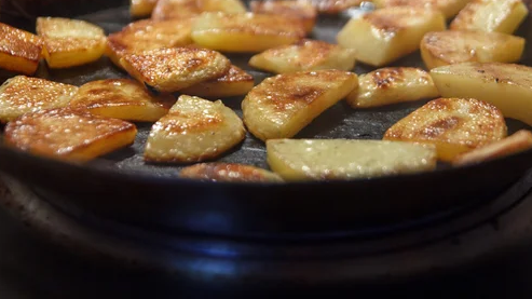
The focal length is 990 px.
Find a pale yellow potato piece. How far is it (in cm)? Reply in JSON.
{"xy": [348, 159], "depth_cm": 33.8}
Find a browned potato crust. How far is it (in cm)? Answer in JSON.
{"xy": [9, 49], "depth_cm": 41.2}
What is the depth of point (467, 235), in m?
0.353
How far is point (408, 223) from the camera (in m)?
0.352
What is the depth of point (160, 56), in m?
0.410
